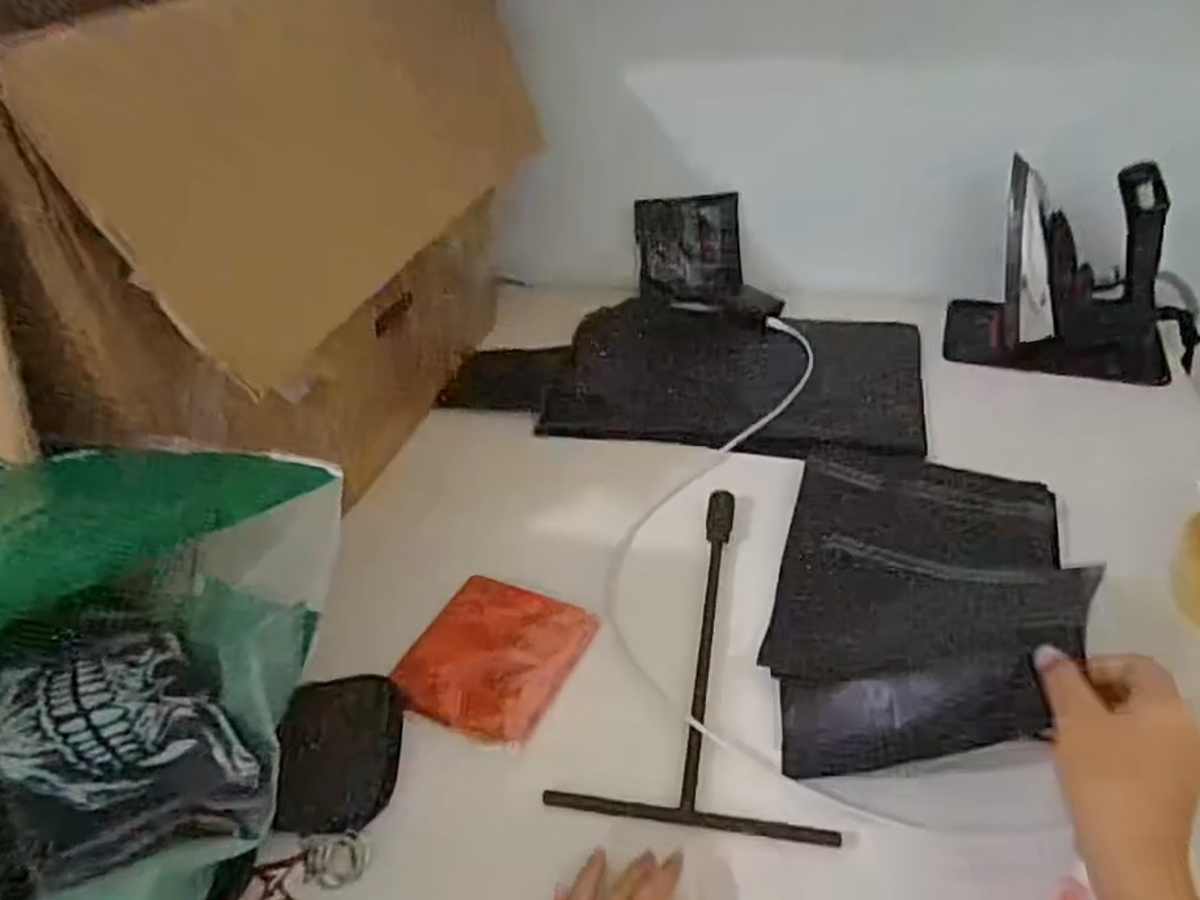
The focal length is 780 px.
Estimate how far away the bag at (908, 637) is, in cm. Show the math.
Opposite edges: (768, 624), (1088, 622)
Real size: about 23.7 cm
Size in the image = sqrt((1088 - 768)^2 + (624 - 622)^2) = 320 px
Distance from the camera = focal length * real size / size in the image = 780 * 23.7 / 320 = 57.8 cm
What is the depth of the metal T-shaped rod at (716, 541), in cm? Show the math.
Opposite edges: (714, 491), (714, 830)
Real size: about 25.6 cm
Size in the image = 830 - 491 = 339 px
Distance from the camera = focal length * real size / size in the image = 780 * 25.6 / 339 = 58.9 cm
